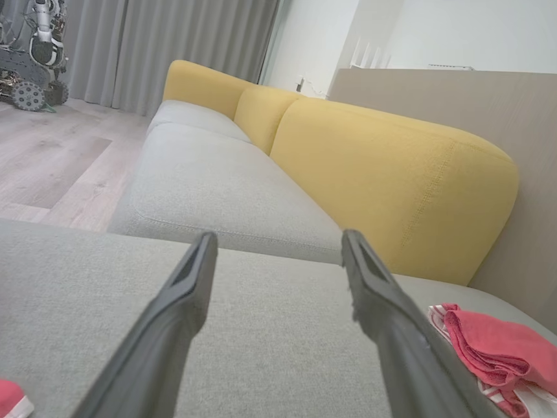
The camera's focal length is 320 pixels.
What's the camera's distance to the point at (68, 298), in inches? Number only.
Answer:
12
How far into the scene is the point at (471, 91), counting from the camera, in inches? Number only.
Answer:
40
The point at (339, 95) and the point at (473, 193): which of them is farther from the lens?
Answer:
point at (339, 95)
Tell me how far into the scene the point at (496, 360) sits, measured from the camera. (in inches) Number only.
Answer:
14
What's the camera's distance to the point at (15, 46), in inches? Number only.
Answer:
90
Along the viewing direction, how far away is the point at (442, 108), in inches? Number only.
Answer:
44
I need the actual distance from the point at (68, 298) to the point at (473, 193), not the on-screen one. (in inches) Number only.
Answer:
31
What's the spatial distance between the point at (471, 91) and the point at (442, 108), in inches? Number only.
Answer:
4
